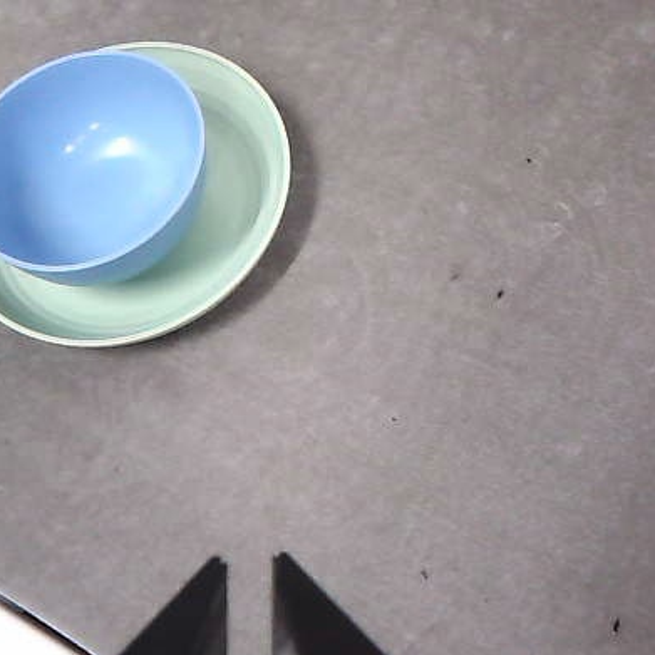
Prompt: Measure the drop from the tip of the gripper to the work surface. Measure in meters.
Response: ~0.235 meters

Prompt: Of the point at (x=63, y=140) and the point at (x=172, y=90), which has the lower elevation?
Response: the point at (x=63, y=140)

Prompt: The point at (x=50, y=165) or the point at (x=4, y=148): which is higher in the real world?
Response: the point at (x=4, y=148)

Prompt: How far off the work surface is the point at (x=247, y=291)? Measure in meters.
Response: ~0.000 meters

